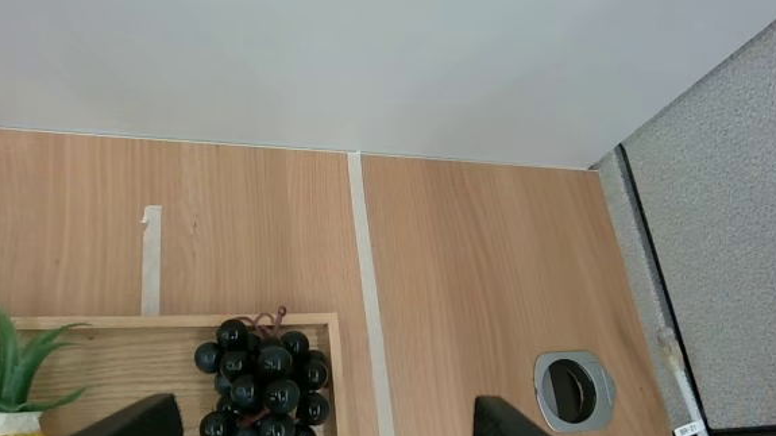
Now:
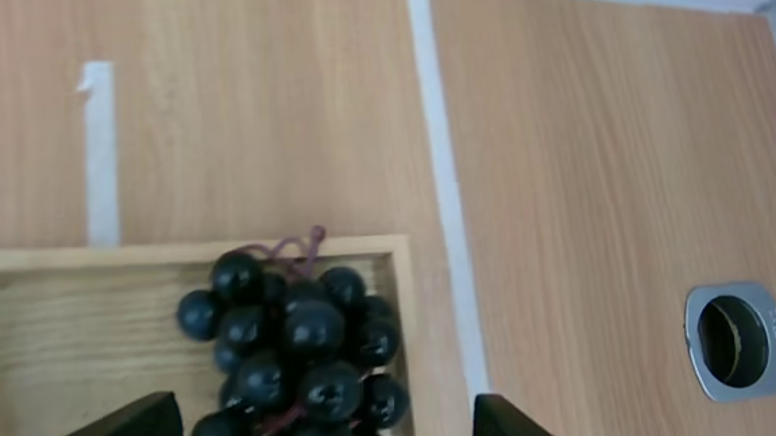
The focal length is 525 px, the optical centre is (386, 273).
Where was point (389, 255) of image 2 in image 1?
[326, 325]
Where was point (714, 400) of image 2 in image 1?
[555, 430]
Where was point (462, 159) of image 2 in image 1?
[379, 266]
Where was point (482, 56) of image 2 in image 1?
[396, 200]
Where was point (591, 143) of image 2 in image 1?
[469, 256]
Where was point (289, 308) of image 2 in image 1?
[261, 351]
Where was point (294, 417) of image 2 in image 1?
[262, 416]
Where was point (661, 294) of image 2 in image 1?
[517, 357]
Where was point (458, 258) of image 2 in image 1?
[374, 329]
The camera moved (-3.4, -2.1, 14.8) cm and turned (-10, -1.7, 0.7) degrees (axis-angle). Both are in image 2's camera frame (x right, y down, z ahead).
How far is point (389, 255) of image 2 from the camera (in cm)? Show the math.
Match in image 1: (326, 325)
Lens distortion: small
Without the rotation = (326, 325) rotated by (10, 1.7, -0.7) degrees = (342, 234)
Parallax in x = 342 - 389 = -47 px
Pixels from centre = 342 - 386 = -44 px
Depth = (focal length · move right - pixels from centre · move ahead) / parallax = (525 · (-3.4) - (-44) · 14.8) / (-47) = (-1785 - (-651.2)) / (-47) = -1133.8 / (-47) = 24.1 cm
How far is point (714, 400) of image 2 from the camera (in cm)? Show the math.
Match in image 1: (555, 430)
Lens distortion: small
Without the rotation = (555, 430) rotated by (10, 1.7, -0.7) degrees = (567, 333)
Parallax in x = 567 - 714 = -147 px
Pixels from centre = 567 - 386 = 181 px
Depth = (focal length · move right - pixels from centre · move ahead) / parallax = (525 · (-3.4) - 181 · 14.8) / (-147) = (-1785 - 2678.8) / (-147) = -4463.8 / (-147) = 30.4 cm
